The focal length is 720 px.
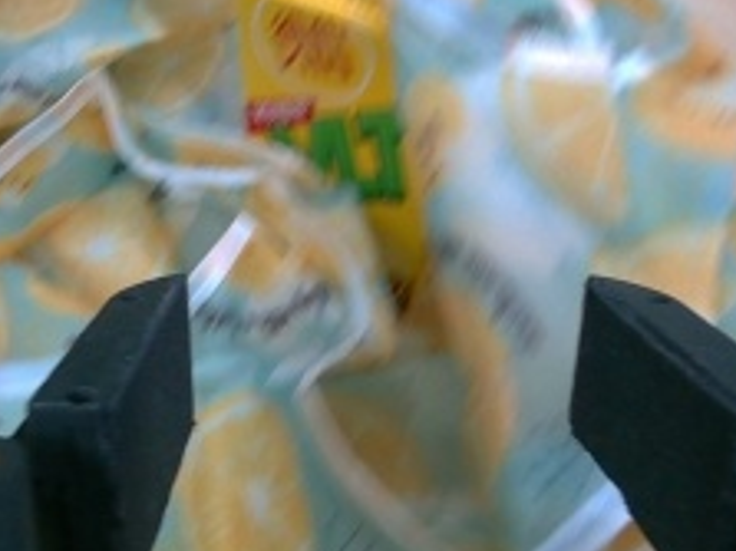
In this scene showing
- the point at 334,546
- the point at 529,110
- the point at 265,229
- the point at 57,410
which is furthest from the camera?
the point at 265,229

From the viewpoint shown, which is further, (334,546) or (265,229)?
(265,229)

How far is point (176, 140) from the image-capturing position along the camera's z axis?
234 mm

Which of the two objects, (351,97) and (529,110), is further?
(351,97)

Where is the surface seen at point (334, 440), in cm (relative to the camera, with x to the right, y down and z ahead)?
(-0.9, 4.6, 19.8)

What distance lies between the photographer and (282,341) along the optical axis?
0.691ft

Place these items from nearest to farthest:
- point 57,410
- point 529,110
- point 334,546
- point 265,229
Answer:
1. point 57,410
2. point 529,110
3. point 334,546
4. point 265,229

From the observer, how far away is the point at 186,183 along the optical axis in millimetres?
230

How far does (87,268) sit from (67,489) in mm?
172

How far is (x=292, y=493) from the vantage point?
0.628ft

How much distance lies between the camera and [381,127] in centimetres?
19.3

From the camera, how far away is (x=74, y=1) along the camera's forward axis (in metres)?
0.252

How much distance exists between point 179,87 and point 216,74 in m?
0.014

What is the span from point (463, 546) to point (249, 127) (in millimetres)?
133

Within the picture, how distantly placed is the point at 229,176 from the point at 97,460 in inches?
6.41

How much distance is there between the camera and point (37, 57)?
24.4 centimetres

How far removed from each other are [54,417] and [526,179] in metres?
0.115

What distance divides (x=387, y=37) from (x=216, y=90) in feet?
0.347

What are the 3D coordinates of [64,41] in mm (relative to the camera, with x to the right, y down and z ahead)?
(-107, -83, 247)

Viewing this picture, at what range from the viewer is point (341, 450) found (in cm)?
19.7

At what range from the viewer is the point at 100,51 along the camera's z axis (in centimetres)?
24.5

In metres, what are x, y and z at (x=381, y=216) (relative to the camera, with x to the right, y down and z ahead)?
(0.004, -0.017, 0.212)

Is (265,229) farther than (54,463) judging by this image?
Yes
